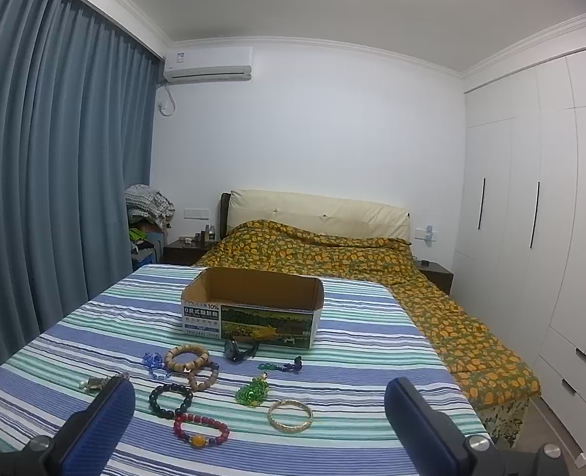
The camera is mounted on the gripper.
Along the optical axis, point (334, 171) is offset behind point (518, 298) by 1.0 m.
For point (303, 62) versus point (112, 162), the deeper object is point (303, 62).
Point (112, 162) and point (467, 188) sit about 3.2 m from each other.
